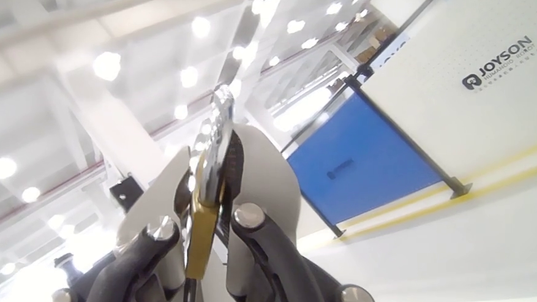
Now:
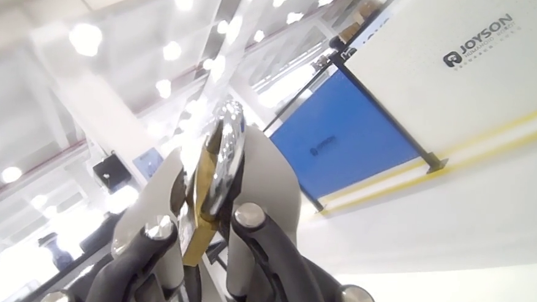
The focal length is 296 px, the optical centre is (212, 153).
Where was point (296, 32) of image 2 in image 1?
[311, 57]
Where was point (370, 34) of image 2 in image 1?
[387, 58]
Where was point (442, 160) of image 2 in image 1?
[466, 185]
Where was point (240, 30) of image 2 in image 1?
[255, 56]
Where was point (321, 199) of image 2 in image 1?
[340, 224]
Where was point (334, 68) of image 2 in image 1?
[350, 91]
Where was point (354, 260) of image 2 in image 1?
[375, 290]
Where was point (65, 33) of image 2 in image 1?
[87, 59]
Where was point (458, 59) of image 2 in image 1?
[478, 82]
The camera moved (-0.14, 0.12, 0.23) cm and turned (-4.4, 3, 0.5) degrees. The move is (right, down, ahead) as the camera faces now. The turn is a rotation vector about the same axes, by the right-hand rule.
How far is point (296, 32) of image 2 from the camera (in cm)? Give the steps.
In image 1: (311, 57)
Lens distortion: small
Corrected for the turn = (311, 57) rotated by (4.4, -3, -0.5) degrees = (296, 32)
Disparity in x = 296 − 296 = 0 px, too small to triangulate
Estimated depth ≈ 622.2 cm
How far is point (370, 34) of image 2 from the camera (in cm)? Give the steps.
In image 1: (387, 58)
Lens distortion: too large to triangulate
Estimated depth ≈ 205.0 cm
